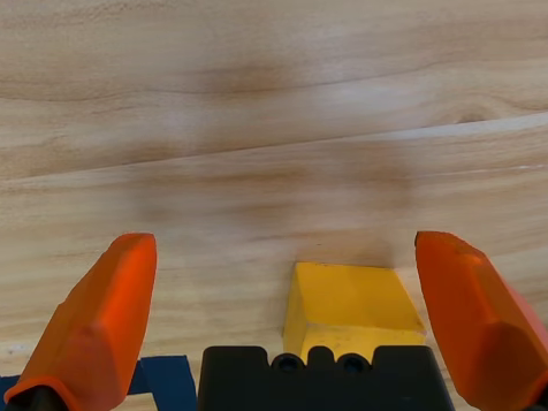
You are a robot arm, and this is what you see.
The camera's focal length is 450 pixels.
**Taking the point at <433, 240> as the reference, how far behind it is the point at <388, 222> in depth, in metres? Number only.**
0.030

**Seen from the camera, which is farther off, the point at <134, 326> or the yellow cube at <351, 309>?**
yellow cube at <351, 309>

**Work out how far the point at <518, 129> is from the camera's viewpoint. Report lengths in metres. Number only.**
0.157

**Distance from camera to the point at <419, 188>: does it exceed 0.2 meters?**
no

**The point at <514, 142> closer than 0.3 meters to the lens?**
yes

